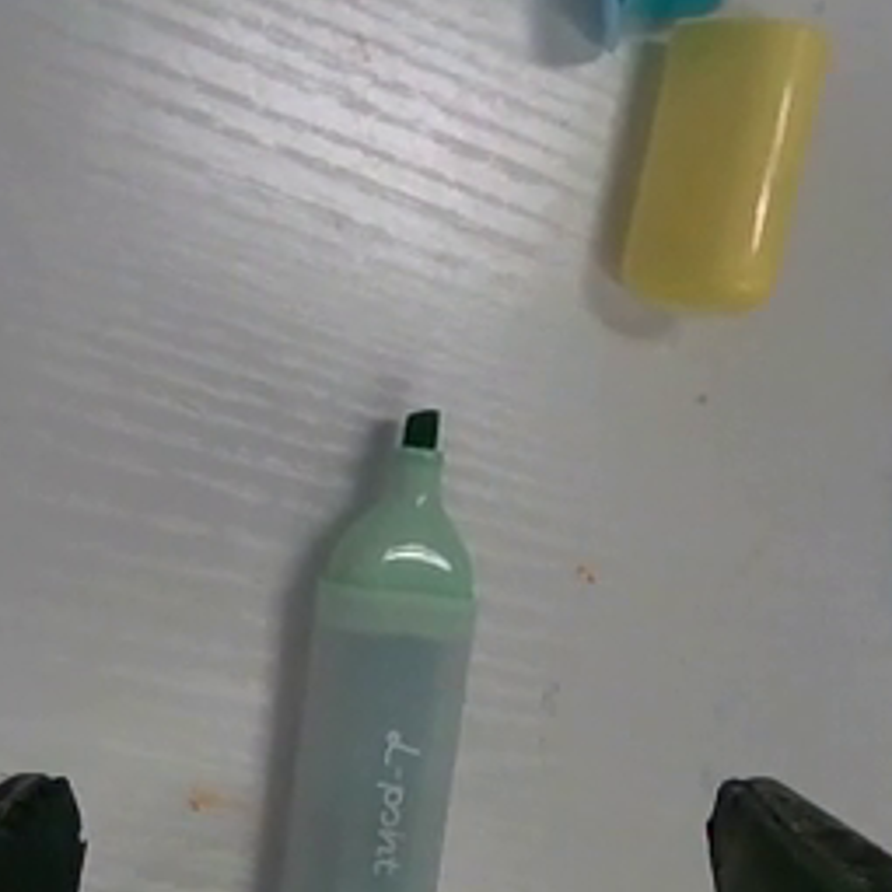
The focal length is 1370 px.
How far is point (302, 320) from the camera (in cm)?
18.8
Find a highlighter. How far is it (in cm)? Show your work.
Location: (390, 641)
Edge pixels: (298, 753), (450, 773)
Size in the image = sqrt((450 - 298)**2 + (773 - 753)**2) = 153 px
Real size ~ 2.2 cm
Distance from the camera = focal length * real size / size in the image = 1370 * 2.2 / 153 = 19.7 cm
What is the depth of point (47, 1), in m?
0.17
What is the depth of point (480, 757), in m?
0.21
